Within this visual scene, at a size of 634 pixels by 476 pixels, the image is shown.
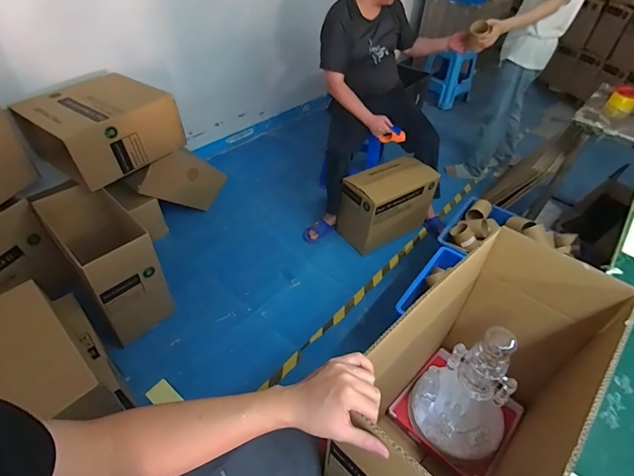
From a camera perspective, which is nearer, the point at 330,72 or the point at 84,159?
the point at 84,159

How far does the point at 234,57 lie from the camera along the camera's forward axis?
2227 mm

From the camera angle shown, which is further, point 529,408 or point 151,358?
point 151,358

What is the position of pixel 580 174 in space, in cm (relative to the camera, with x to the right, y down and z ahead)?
(143.3, -34.4, 193.5)

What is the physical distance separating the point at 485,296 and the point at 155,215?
1.559 m

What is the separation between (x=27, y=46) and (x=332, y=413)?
1.901m

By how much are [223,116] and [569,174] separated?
213.8 cm

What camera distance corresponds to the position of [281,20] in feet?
7.365

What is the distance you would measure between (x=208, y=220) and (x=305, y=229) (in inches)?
21.74

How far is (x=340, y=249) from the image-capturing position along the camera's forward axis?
1.894 meters

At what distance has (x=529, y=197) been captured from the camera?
190.1 centimetres

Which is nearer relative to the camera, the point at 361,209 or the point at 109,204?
the point at 109,204

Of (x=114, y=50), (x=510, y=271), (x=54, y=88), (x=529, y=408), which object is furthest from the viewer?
(x=114, y=50)

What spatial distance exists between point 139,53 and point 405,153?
4.940 ft

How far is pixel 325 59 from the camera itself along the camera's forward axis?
1772 millimetres

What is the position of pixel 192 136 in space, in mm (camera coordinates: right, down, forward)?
(-805, -653, 2302)

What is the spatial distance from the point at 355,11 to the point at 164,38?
1034 mm

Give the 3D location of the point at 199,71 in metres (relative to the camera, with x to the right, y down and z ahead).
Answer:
(-0.708, -1.002, 2.153)

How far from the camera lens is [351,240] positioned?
187.2cm

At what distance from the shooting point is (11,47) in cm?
144.4

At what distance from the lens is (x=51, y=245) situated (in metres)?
1.458

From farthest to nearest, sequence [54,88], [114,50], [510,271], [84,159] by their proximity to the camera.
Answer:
[114,50] > [54,88] > [84,159] > [510,271]

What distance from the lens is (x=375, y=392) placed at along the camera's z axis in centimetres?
44.6
